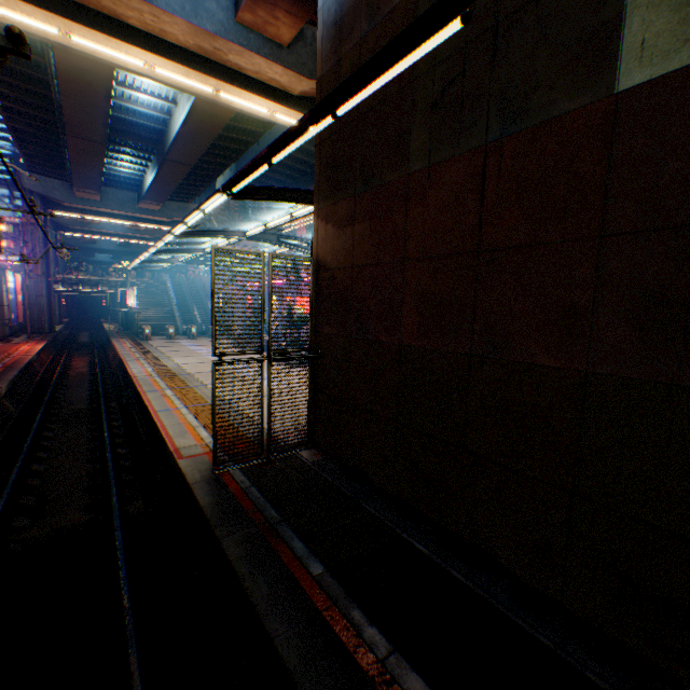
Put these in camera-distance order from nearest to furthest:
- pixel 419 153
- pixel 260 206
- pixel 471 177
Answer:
1. pixel 471 177
2. pixel 419 153
3. pixel 260 206

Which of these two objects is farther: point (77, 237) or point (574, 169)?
point (77, 237)

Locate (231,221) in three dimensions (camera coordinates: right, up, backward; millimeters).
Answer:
(-14434, 15665, -43781)

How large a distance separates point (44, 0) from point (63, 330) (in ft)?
144

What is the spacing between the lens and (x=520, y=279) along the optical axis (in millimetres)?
4570

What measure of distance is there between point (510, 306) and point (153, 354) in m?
24.7

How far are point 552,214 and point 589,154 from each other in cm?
67

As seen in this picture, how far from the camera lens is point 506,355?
4.77m

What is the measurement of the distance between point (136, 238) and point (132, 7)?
4718 cm

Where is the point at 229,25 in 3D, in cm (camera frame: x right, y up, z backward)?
(-417, 1149, -1240)

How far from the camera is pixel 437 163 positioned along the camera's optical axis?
5.57 metres

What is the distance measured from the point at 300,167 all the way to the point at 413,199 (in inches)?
1054

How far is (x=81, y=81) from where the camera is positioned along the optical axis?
53.6ft

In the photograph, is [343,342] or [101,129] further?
[101,129]

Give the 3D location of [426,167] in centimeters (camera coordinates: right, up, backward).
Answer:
(136, 296, -575)

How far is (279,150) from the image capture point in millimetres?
6363

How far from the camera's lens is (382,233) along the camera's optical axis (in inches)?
263

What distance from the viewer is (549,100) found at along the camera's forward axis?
4199mm

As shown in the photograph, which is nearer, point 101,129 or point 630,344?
point 630,344

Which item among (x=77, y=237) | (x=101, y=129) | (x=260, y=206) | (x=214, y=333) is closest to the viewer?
(x=214, y=333)

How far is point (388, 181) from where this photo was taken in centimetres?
648

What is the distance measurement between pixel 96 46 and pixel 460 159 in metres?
14.4

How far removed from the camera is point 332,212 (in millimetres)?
7992
